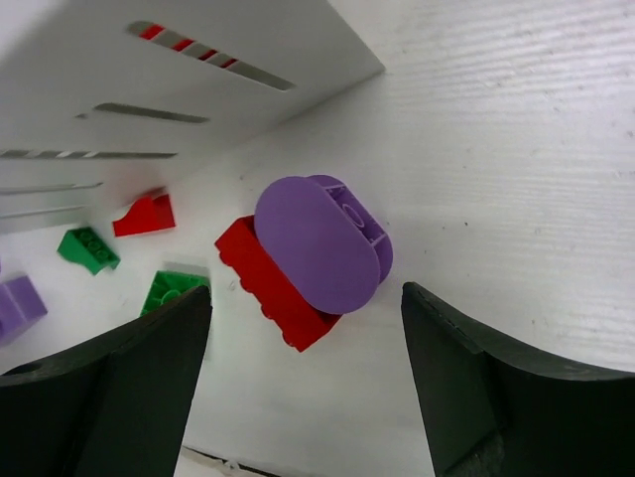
Input: A bar sliding in from the left side of the image would reach which one last, the red lego located at (303, 323) or the purple lego located at (23, 307)?
Output: the red lego
Input: To slide the purple lego located at (23, 307) horizontally in the image until it touches the red lego located at (303, 323), which way does the purple lego located at (23, 307) move, left or right?
Output: right
Input: In a nearest-first ordering of the purple lego located at (23, 307) and the red lego located at (303, 323) by distance from the camera, would placing the red lego located at (303, 323) first be wrong or correct?
Output: correct
Input: If the true camera distance of the red lego located at (303, 323) were mistakenly recorded as the distance of the purple lego located at (23, 307), would the recorded value for the purple lego located at (23, 307) be too low or too high?
Output: too low
